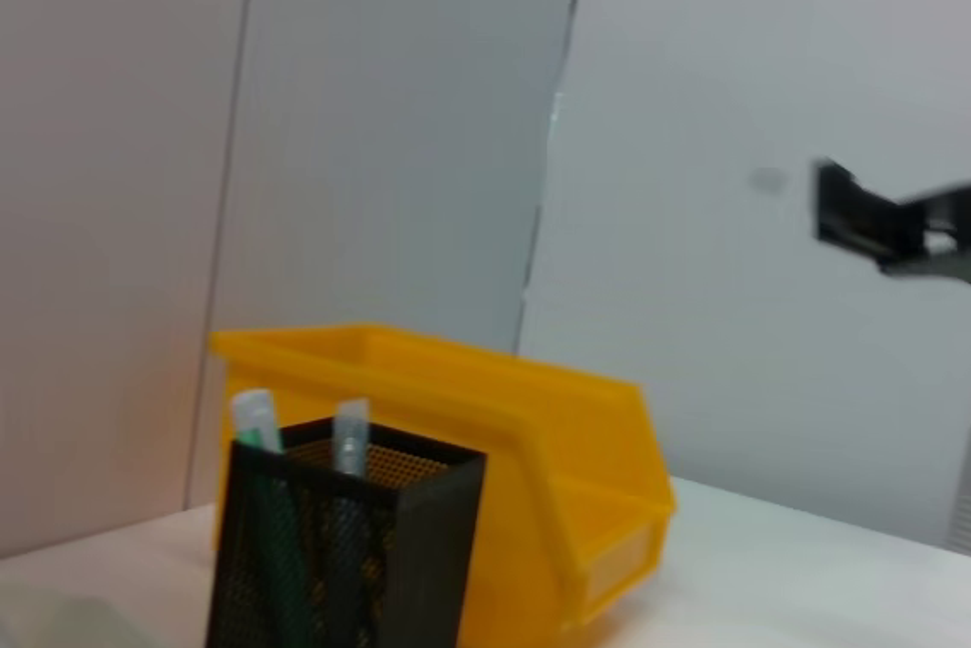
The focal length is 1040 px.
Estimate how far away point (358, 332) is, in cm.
63.5
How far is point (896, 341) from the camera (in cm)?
87.3
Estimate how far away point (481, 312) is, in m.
0.906
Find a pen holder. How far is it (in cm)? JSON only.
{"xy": [339, 585], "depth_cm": 36.4}
